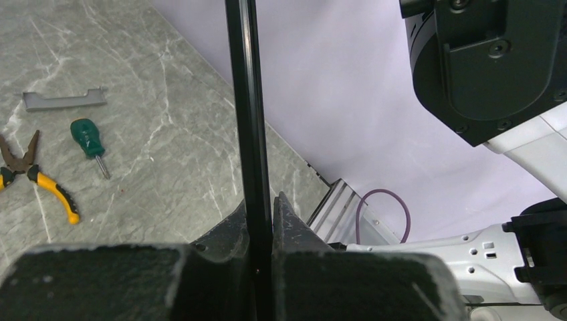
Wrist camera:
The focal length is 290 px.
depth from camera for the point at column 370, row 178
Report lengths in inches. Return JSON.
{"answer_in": 26.0}
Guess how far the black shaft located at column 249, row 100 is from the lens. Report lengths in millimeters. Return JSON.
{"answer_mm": 79}
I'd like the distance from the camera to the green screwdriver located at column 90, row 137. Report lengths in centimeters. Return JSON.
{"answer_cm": 41.6}
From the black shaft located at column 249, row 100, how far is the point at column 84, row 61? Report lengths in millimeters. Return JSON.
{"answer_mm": 550}
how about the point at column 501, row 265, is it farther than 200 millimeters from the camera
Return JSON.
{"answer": true}
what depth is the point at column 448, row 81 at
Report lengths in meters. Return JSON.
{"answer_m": 0.116}
